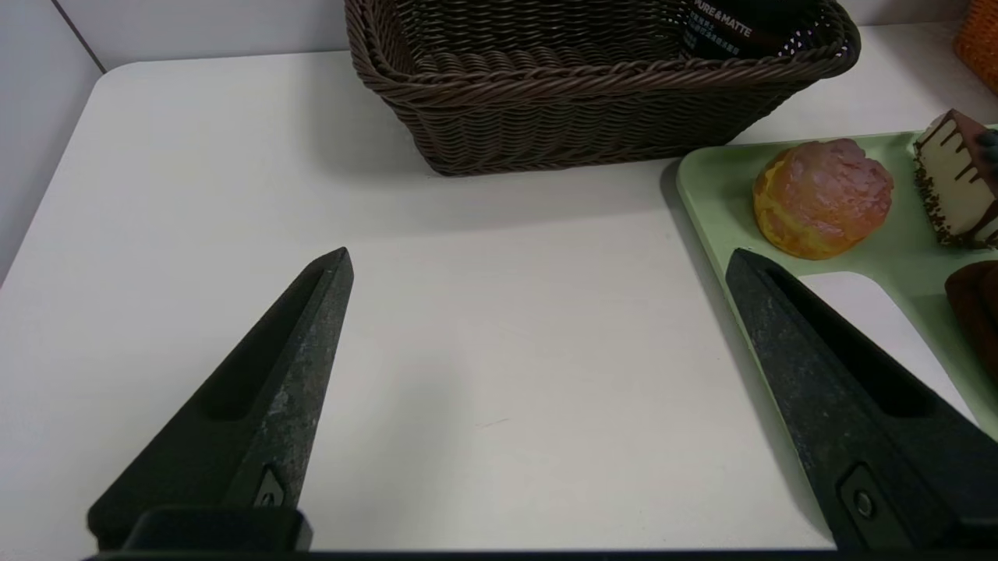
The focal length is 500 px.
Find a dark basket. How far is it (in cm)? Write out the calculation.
Location: (592, 102)
Endpoints: (367, 88), (806, 88)
Apparent span = 806 - 367 = 439 px
Real span ≈ 25.0 cm
Depth = focal length · real span / apparent span = 500 · 25.0 / 439 = 28.5 cm
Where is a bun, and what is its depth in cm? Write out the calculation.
Location: (822, 195)
Endpoints: (786, 149), (856, 245)
Apparent span = √((856 - 786)² + (245 - 149)²) = 119 px
Real span ≈ 7.1 cm
Depth = focal length · real span / apparent span = 500 · 7.1 / 119 = 29.8 cm
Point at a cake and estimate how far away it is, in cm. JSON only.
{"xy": [955, 184], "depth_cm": 32.3}
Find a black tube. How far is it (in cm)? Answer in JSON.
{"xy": [721, 32], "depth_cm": 30.8}
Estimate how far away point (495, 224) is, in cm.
33.0
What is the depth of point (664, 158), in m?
0.368
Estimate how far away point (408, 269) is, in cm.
30.9
